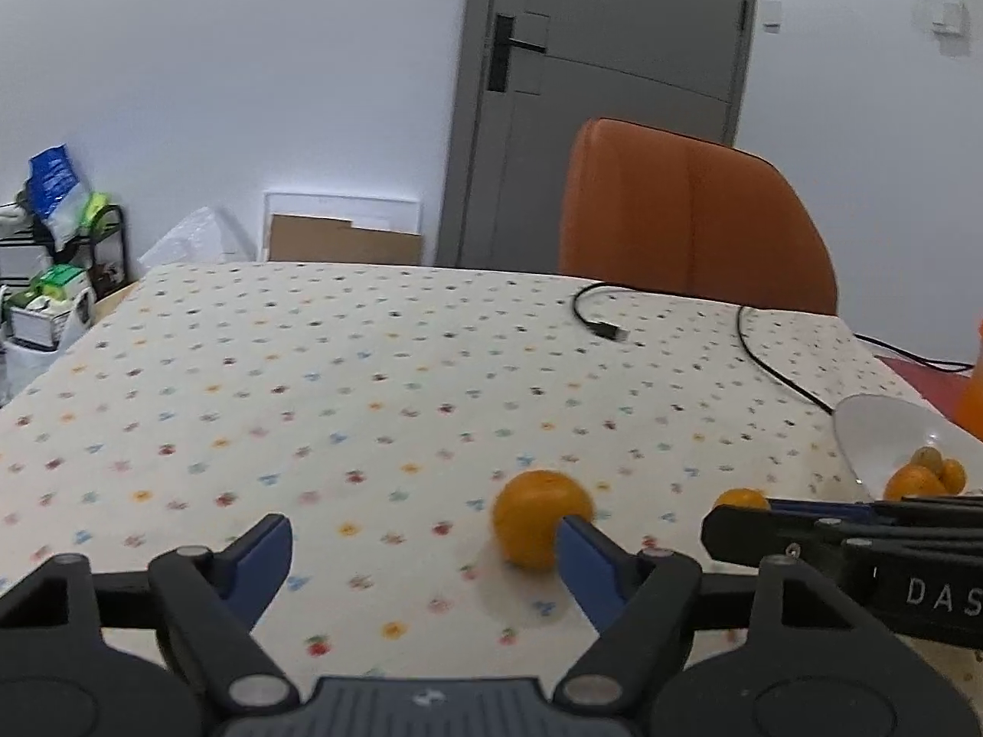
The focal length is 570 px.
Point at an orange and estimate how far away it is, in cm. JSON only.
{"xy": [529, 508], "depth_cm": 19.6}
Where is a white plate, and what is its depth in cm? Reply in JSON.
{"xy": [877, 432], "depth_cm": 27.7}
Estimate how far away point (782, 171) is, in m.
1.28
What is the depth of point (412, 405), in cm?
30.0
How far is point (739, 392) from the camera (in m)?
0.35
